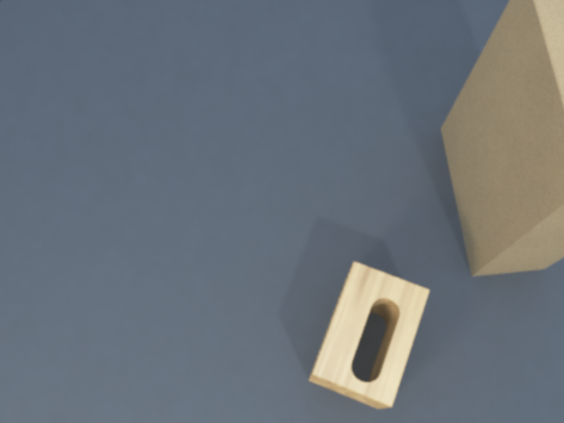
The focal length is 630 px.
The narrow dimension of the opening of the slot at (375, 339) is 1.9 centimeters.
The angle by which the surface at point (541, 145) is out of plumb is 0°.
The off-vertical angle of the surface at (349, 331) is 90°.
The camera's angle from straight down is 19°.
